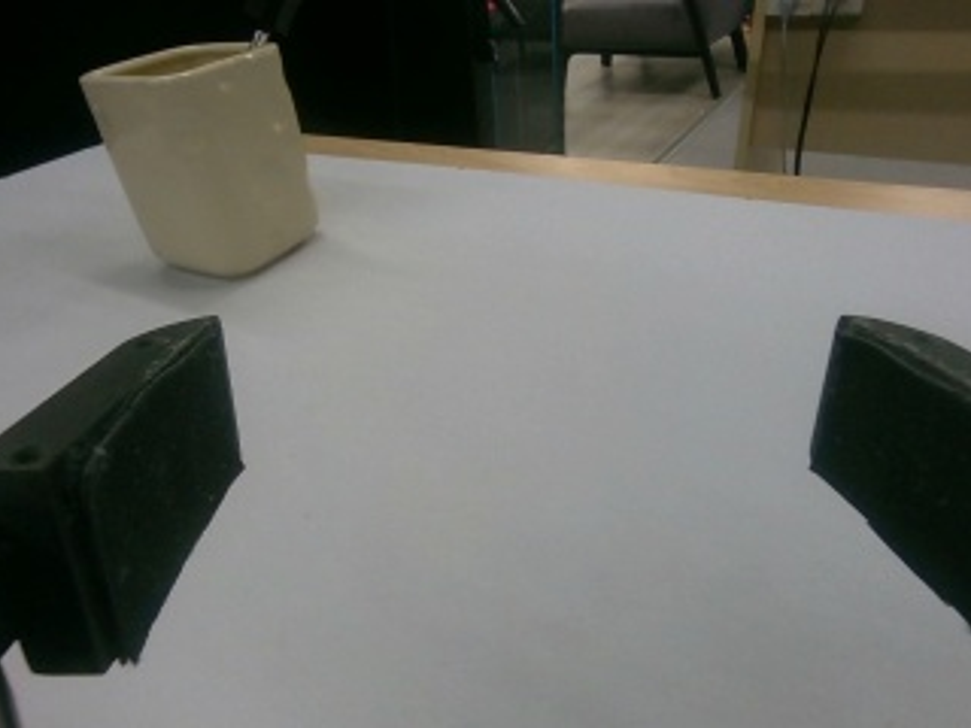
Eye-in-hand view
### Quick check: width of the cup at 204,153?
~0.098m.

